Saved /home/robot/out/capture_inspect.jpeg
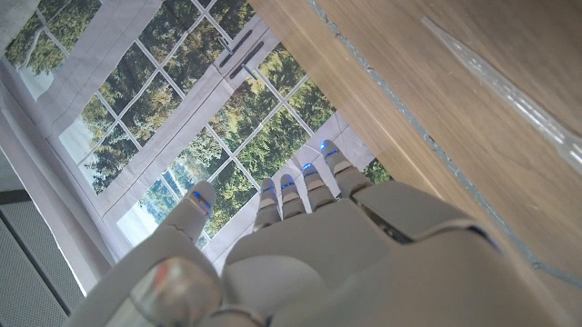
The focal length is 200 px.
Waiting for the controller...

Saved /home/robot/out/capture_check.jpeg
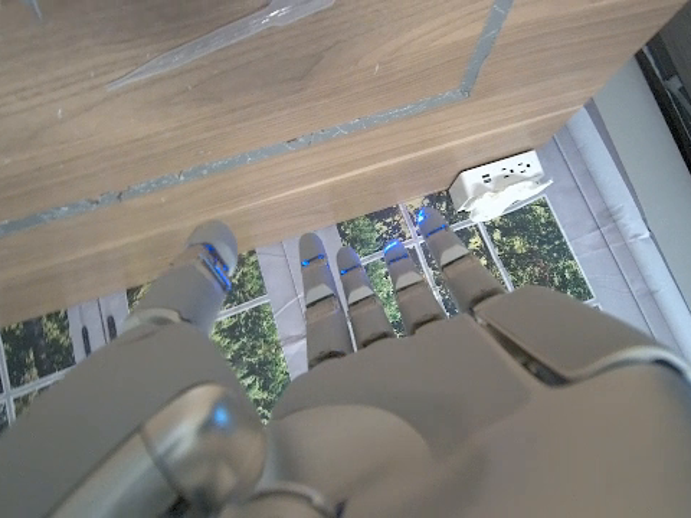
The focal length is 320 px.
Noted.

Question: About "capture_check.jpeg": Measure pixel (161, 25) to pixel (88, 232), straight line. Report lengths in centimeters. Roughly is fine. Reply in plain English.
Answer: Somewhere around 27 centimetres.

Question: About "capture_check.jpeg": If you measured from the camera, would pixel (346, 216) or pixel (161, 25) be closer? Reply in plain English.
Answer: I'd say pixel (161, 25).

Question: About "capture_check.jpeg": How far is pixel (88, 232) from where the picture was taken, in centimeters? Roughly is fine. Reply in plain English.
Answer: Somewhere near 37 centimetres.

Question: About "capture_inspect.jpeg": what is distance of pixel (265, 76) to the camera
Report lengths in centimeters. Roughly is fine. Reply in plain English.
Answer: About 55 centimetres.

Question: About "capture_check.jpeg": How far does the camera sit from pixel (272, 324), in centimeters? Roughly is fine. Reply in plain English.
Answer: Roughly 55 centimetres.

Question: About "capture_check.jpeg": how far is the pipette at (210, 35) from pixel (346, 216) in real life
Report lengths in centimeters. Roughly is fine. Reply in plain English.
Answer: About 38 centimetres, straight-line.

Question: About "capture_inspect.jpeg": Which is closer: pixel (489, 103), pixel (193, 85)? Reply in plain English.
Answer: The nearer one is pixel (489, 103).

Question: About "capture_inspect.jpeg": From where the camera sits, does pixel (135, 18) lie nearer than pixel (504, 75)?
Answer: nope

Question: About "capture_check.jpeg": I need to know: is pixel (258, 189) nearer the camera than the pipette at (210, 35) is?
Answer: nope

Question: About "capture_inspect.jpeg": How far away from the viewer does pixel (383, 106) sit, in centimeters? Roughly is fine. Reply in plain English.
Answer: The camera is 30 centimetres from pixel (383, 106).

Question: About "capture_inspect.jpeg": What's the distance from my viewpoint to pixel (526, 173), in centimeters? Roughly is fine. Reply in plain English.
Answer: I'd estimate 17 centimetres.

